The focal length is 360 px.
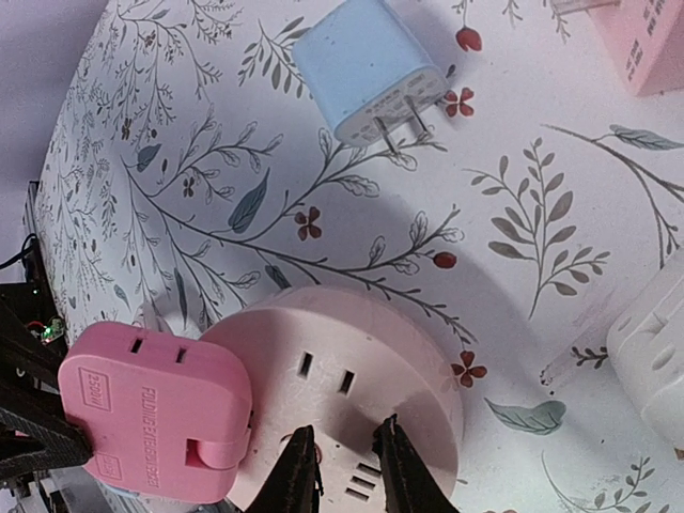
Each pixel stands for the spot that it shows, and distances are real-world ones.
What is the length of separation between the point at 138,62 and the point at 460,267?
285mm

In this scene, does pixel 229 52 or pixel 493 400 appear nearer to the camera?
pixel 493 400

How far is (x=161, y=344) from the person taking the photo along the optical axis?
88mm

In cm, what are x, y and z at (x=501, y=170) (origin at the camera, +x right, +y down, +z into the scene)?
(5.2, -2.7, 11.0)

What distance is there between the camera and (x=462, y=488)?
0.115m

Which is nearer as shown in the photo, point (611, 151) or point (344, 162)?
point (611, 151)

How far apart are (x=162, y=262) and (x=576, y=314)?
0.212 m

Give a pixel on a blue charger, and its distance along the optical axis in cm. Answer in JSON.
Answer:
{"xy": [369, 70], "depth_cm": 10.4}

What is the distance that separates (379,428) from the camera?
0.096 meters

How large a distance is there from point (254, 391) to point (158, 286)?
0.136 meters

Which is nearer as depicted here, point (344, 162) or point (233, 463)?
point (233, 463)

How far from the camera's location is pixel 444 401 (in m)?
0.092

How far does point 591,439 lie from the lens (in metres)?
0.092

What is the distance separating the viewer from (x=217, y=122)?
178 mm

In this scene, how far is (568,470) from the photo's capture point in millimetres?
95

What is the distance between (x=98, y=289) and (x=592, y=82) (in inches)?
13.55

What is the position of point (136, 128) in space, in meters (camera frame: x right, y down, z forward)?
(-0.152, -0.092, 0.227)

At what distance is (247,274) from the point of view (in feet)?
0.545
